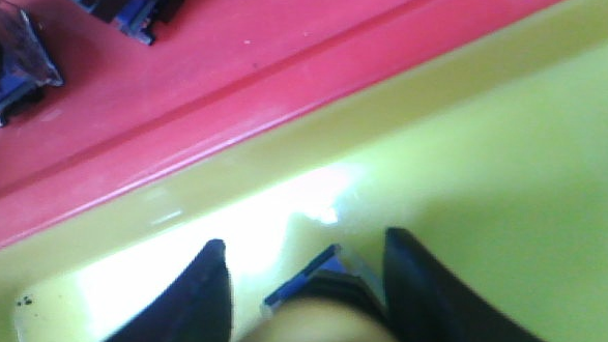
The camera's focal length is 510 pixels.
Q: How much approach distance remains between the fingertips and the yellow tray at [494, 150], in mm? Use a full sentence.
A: The forward distance from the fingertips along the approach axis to the yellow tray at [494, 150] is 45 millimetres.
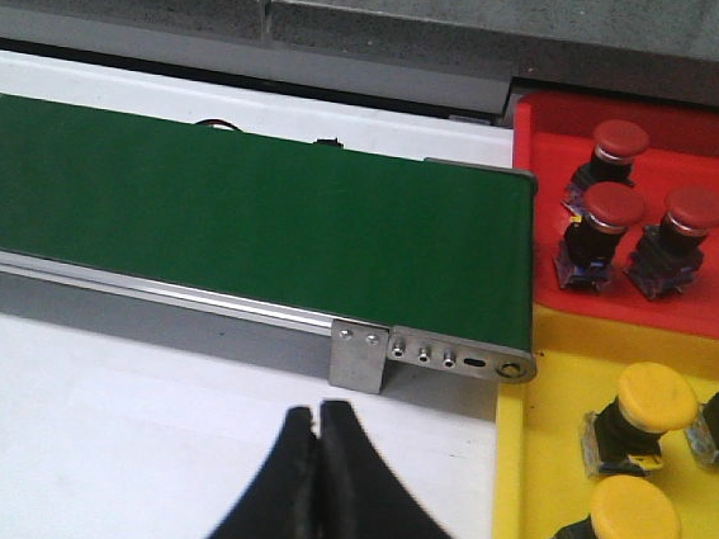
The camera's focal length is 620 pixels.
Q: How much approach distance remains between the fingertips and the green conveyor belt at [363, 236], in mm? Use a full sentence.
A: The forward distance from the fingertips along the approach axis to the green conveyor belt at [363, 236] is 280 millimetres.
